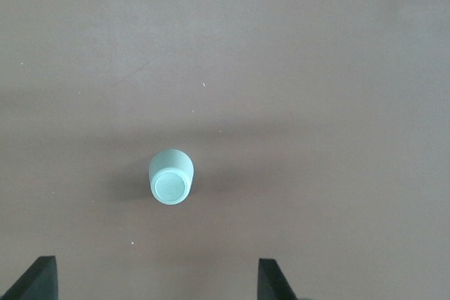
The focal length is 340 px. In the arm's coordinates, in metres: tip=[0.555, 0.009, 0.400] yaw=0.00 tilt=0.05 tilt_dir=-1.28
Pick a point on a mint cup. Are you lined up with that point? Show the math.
Mint cup: pixel (171, 176)
Where the gripper would land: (171, 138)
Error right in the picture ~ 0.000 m
Error up in the picture ~ -0.042 m
Picture right, in the arm's axes = (cos(yaw), sin(yaw)) = (cos(0.00), sin(0.00)) = (1.000, 0.000)
Picture up, in the arm's axes = (-sin(yaw), cos(yaw)) = (0.000, 1.000)
Move = error right * picture right + error up * picture up = 0.000 * (1.000, 0.000) + (-0.042) * (0.000, 1.000) = (0.000, -0.042) m
New position = tip + move = (0.555, 0.009) + (0.000, -0.042) = (0.555, -0.033) m
Length of the move = sqrt(0.000**2 + (-0.042)**2) = 0.042 m
Lined up (within 0.02 m)? 0.042 >= 0.02, so no
